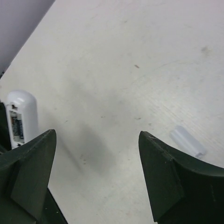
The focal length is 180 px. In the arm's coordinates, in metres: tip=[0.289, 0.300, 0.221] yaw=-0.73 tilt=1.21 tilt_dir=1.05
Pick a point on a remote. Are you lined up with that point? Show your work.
Remote: at (22, 116)
Spot straight below the gripper: (156, 151)
Gap right in the picture ≈ -0.118 m
Gap up in the picture ≈ 0.034 m
Picture right, in the arm's axes = (cos(yaw), sin(yaw)) = (cos(-0.73), sin(-0.73)) = (0.745, -0.667)
Picture up, in the arm's axes = (-sin(yaw), cos(yaw)) = (0.667, 0.745)
Move = gap right * picture right + gap up * picture up = -0.118 * (0.745, -0.667) + 0.034 * (0.667, 0.745) = (-0.065, 0.104) m
New position = tip + move = (0.289, 0.300) + (-0.065, 0.104) = (0.224, 0.404) m
Distance to move = sqrt((-0.065)^2 + 0.104^2) = 0.123 m
Lined up (within 0.02 m)? 0.123 >= 0.02, so no
